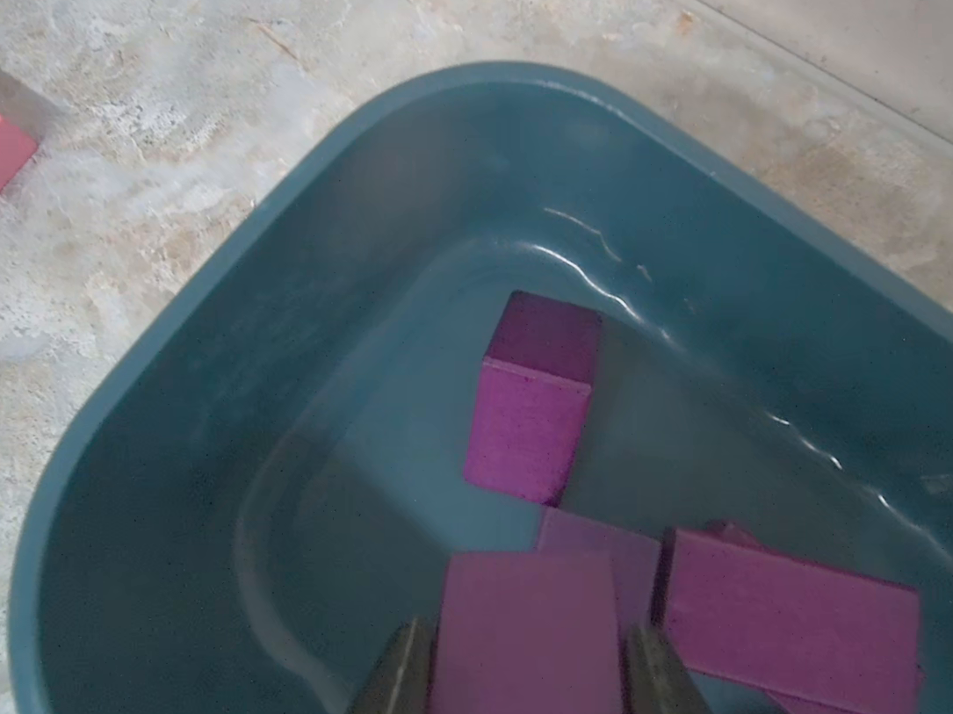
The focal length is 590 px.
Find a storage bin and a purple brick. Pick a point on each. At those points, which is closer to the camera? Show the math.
Storage bin: at (220, 349), depth ~ 13.4 cm
Purple brick: at (527, 706), depth ~ 7.1 cm
Compare the depths: 7.1 < 13.4
Answer: purple brick
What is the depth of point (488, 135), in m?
0.15
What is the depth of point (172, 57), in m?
0.22
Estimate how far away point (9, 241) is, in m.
0.20
